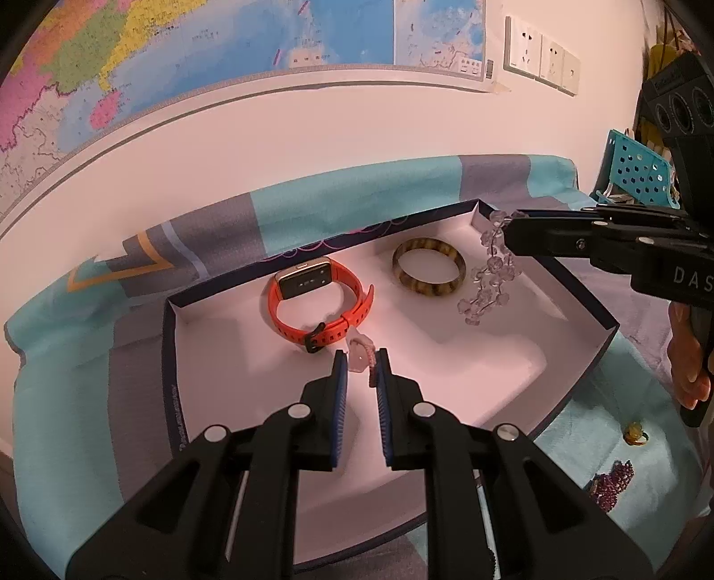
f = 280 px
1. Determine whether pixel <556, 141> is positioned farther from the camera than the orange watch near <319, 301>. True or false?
True
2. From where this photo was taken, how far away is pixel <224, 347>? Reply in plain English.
17.0 cm, roughly.
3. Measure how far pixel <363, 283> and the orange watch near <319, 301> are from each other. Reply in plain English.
Looks like 3.7 cm.
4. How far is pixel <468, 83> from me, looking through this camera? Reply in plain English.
It's about 24.9 cm away.
